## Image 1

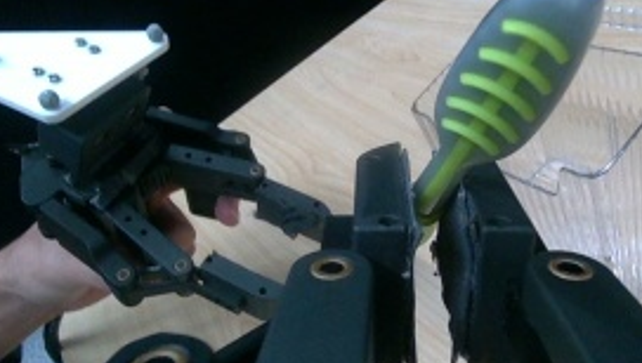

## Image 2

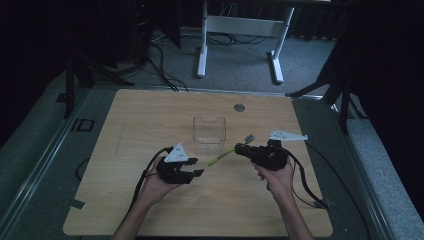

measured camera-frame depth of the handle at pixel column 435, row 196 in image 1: 9.2 cm.
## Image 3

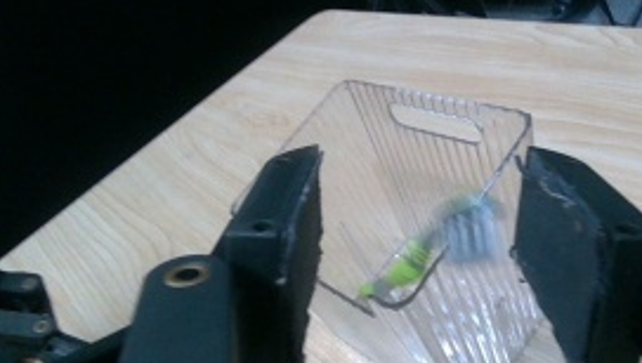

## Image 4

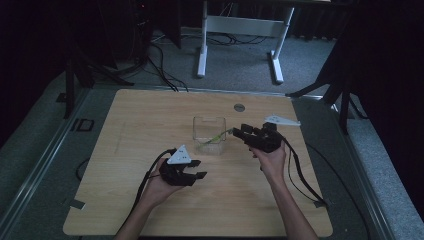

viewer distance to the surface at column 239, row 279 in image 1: 21.8 cm.
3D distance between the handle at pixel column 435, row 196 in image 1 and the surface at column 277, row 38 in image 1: 120.6 cm.
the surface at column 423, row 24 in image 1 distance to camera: 55.0 cm.
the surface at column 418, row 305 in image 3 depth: 16.6 cm.
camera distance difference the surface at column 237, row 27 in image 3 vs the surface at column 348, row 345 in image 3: 99.3 cm.
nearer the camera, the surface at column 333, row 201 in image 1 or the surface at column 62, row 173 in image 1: The surface at column 62, row 173 in image 1.
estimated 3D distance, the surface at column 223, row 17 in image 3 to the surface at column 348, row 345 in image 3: 110.4 cm.
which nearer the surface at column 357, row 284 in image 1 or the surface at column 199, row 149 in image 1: The surface at column 357, row 284 in image 1.
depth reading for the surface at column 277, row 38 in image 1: 124.0 cm.
